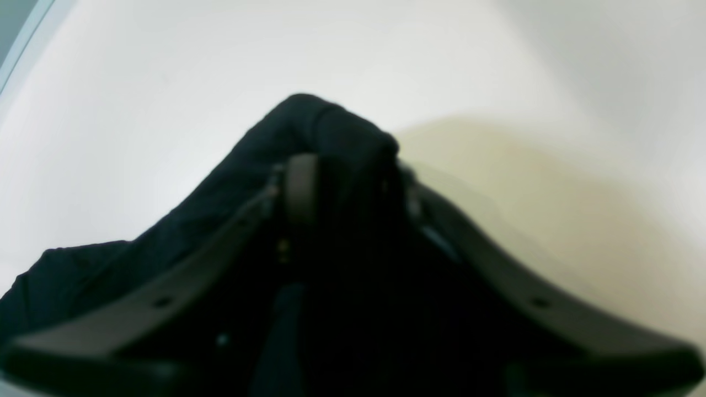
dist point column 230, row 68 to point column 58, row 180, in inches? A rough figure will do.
9 in
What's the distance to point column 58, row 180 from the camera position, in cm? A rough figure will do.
29 cm
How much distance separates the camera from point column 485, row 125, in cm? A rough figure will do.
14 cm
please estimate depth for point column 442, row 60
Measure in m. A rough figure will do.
0.15 m
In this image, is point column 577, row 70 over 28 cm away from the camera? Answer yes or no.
no
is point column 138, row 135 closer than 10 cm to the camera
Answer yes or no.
no
